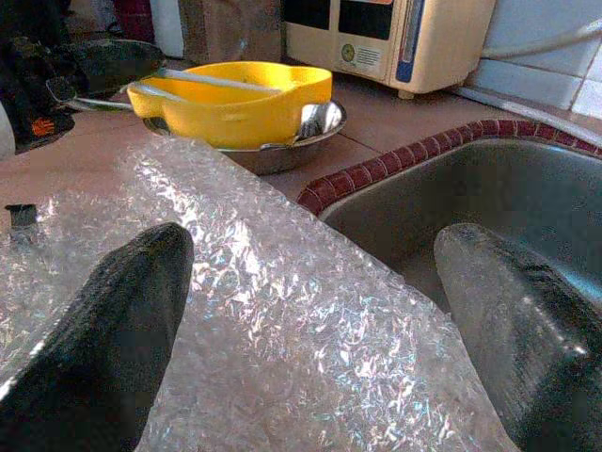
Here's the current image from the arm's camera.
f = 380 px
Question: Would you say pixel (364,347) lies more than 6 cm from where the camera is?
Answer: Yes.

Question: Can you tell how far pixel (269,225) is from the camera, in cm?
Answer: 15.8 cm.

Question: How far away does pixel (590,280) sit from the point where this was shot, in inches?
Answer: 14.9 in.

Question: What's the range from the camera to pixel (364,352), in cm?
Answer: 11.2 cm.

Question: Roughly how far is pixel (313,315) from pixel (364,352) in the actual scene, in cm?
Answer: 2.0 cm.

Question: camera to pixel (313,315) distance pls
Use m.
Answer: 0.123 m.

